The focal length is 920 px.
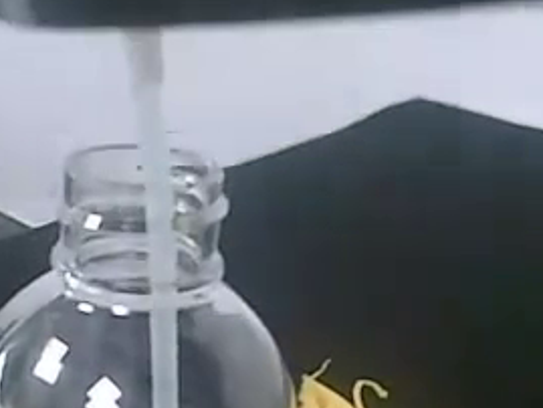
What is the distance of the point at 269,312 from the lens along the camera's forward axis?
0.489 m

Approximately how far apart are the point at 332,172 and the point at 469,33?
20.4 cm

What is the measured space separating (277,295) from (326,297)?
0.026 m

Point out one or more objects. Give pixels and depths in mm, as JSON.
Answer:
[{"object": "dip tube", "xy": [158, 386], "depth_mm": 106}]

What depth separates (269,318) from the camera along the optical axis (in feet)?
1.581

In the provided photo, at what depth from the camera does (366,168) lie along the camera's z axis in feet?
2.297

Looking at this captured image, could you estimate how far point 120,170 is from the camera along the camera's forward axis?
0.107 m

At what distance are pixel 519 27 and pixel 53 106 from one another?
27.22 inches

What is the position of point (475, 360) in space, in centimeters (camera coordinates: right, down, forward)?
(9.4, 7.4, 45.1)

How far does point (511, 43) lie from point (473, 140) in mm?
90

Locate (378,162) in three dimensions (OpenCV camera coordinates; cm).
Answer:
(7.9, -3.1, 71.5)

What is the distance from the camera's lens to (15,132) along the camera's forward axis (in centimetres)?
135.4

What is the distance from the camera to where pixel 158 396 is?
106 mm

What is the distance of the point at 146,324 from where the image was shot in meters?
0.108

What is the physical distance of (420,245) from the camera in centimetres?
57.4

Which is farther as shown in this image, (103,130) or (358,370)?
(103,130)

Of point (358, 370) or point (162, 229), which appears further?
point (358, 370)
